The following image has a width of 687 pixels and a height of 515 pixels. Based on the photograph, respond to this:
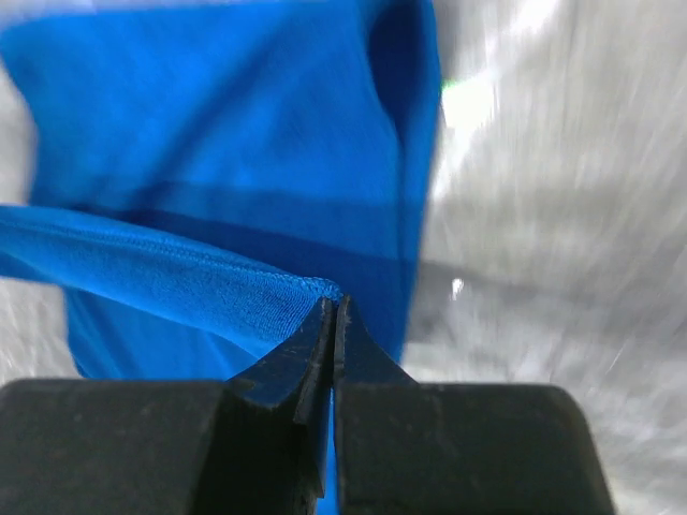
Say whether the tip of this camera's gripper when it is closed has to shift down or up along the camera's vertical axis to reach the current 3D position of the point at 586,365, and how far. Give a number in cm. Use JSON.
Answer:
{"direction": "down", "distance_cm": 2.5}

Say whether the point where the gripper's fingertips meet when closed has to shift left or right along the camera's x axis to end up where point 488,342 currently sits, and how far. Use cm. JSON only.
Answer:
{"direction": "right", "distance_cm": 6.5}

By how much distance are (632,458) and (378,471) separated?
18.8 centimetres

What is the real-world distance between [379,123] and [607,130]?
86 mm

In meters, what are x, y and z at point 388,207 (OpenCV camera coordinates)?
(0.016, -0.021, 0.189)

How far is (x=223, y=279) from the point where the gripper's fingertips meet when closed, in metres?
0.060

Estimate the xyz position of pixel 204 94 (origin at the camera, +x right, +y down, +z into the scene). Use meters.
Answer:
(-0.077, -0.084, 0.220)

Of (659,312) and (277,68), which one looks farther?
(277,68)

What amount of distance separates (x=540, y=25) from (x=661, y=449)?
16.5 cm

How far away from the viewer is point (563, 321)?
167mm

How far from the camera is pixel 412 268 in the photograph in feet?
0.634

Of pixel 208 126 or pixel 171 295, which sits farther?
pixel 208 126

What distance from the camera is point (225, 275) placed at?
0.596 ft

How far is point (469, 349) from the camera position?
0.622ft

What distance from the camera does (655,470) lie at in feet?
0.537

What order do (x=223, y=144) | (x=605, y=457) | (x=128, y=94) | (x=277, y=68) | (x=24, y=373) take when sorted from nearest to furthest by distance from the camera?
(x=605, y=457)
(x=277, y=68)
(x=223, y=144)
(x=128, y=94)
(x=24, y=373)

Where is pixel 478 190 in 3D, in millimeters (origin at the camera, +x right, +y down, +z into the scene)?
(51, -26, 171)

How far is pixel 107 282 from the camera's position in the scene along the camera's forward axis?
0.235 metres

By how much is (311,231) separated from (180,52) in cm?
12.0

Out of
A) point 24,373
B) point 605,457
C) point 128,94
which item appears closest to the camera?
point 605,457

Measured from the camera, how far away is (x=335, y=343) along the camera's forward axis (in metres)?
0.101

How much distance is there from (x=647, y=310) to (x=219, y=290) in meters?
0.169

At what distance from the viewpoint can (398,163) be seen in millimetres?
182

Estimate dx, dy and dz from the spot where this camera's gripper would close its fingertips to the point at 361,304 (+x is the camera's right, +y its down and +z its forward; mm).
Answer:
(10, 5, 57)

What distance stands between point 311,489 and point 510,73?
0.497 feet

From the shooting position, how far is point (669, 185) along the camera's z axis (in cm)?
14.1
